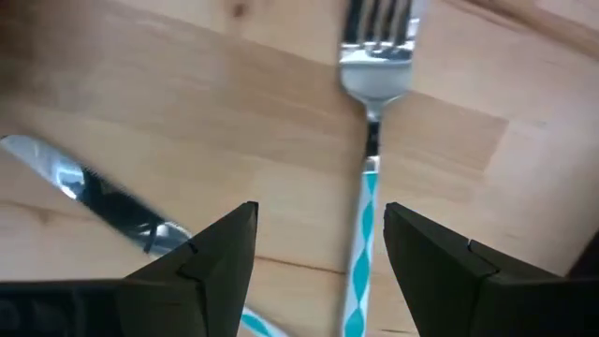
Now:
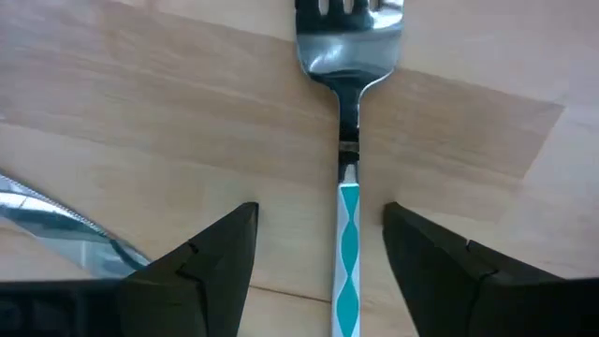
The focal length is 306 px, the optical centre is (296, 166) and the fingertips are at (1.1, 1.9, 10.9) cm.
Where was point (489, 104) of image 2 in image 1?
[462, 117]
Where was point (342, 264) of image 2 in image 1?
[360, 236]
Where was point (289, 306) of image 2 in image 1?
[306, 278]
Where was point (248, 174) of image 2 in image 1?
[289, 165]
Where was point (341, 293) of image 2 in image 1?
[356, 262]
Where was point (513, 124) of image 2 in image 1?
[477, 131]
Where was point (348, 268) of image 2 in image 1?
[365, 239]
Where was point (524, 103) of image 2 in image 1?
[484, 117]
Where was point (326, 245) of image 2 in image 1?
[345, 223]
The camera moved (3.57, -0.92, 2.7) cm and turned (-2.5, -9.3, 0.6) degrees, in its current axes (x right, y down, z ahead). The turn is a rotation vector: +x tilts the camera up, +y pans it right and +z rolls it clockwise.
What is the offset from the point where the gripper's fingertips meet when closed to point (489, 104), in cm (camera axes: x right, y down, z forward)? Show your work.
In image 1: (462, 117)
Lens distortion: small
Without the rotation = (462, 117) rotated by (2.5, 9.3, -0.6) degrees = (534, 95)
Parallax in x = 534 - 489 = 45 px
Pixels from centre = 534 - 296 = 238 px
Depth = (focal length × move right - pixels from centre × move ahead) / parallax = (306 × 3.57 - 238 × 2.7) / 45 = (1092.42 - 642.6) / 45 = 449.82 / 45 = 10.0 cm
Right of the camera = (x - centre x) × depth / focal length = (489 - 296) × 10.0 / 306 = 6.3 cm
Down from the camera = (y - centre y) × depth / focal length = (104 - 166) × 10.0 / 306 = -2.0 cm
From the fingertips = (right, down, depth) - fingertips = (6.3, -2.0, 10.0) - (1.1, 1.9, 10.9) = (5.2, -3.9, -0.9) cm
Would closing now pinch that exact spot? no
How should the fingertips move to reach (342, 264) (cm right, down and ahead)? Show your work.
In image 1: (360, 236)
Lens distortion: small
Without the rotation = (360, 236) rotated by (2.5, 9.3, -0.6) degrees = (414, 224)
Parallax in x = 414 - 342 = 72 px
Pixels from centre = 414 - 296 = 118 px
Depth = (focal length × move right - pixels from centre × move ahead) / parallax = (306 × 3.57 - 118 × 2.7) / 72 = (1092.42 - 318.6) / 72 = 773.82 / 72 = 10.7 cm
Right of the camera = (x - centre x) × depth / focal length = (342 - 296) × 10.7 / 306 = 1.6 cm
Down from the camera = (y - centre y) × depth / focal length = (264 - 166) × 10.7 / 306 = 3.4 cm
From the fingertips = (right, down, depth) - fingertips = (1.6, 3.4, 10.7) - (1.1, 1.9, 10.9) = (0.5, 1.5, -0.2) cm
Would closing now pinch that exact spot? maybe
